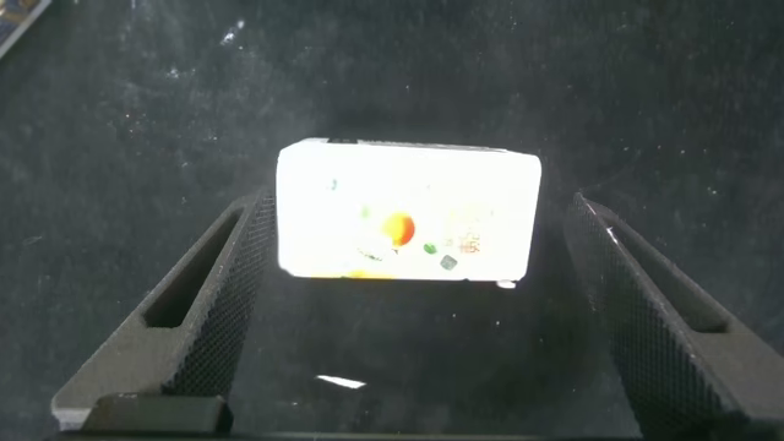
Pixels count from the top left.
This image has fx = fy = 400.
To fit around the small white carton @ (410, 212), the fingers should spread 42 mm.
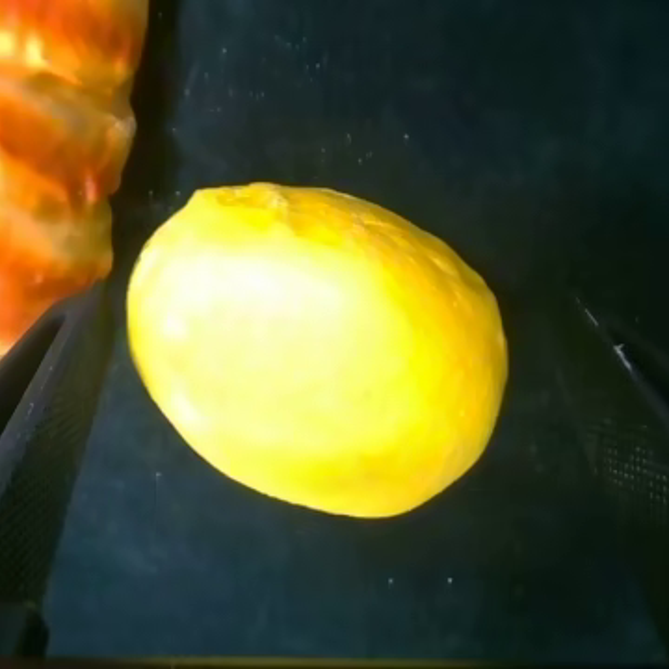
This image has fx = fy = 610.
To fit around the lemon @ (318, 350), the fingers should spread 74 mm.
